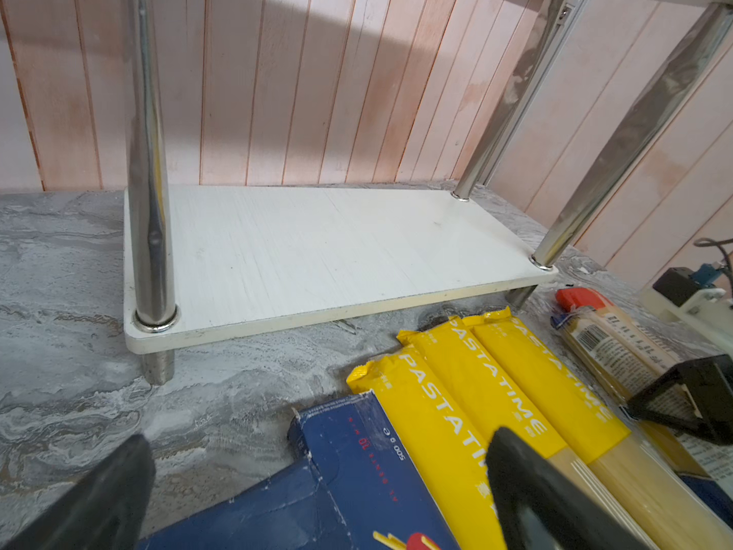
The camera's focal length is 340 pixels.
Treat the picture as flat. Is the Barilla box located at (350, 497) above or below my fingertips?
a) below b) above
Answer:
a) below
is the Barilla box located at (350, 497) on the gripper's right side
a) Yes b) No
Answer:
a) Yes
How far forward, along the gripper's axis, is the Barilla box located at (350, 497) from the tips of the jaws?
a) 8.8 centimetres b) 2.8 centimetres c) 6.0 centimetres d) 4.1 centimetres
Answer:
c) 6.0 centimetres
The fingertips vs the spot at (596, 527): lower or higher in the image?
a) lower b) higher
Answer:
b) higher
